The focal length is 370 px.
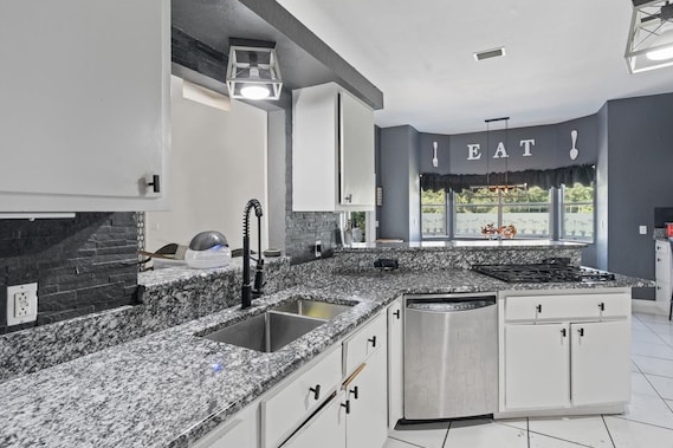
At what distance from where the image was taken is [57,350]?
1.20 meters

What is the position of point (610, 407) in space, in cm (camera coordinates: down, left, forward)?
(121, -182, 242)

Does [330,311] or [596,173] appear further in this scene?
[596,173]

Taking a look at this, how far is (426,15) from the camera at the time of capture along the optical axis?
8.97 feet

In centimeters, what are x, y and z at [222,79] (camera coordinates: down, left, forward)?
(-83, 65, 211)

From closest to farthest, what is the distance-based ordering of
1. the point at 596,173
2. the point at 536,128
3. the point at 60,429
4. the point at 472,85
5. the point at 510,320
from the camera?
1. the point at 60,429
2. the point at 510,320
3. the point at 472,85
4. the point at 596,173
5. the point at 536,128

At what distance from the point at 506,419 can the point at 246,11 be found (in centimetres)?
282

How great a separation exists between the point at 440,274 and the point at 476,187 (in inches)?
140

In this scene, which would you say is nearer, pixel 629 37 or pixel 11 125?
pixel 11 125

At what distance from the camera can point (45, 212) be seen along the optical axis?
0.97m

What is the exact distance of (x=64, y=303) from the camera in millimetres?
1257

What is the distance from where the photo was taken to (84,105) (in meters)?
1.00

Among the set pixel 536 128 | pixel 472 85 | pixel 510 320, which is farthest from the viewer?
pixel 536 128

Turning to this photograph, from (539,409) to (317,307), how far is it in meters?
1.63

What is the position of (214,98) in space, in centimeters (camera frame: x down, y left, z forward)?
(-103, 100, 301)

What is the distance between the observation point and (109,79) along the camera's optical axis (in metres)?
1.05

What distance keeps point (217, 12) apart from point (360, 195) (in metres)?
1.59

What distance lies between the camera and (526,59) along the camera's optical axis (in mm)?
3553

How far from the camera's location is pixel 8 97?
851mm

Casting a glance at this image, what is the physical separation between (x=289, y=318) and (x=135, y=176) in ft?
3.35

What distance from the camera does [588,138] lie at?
230 inches

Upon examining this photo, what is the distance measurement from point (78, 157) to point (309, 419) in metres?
1.11

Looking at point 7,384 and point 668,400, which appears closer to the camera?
point 7,384
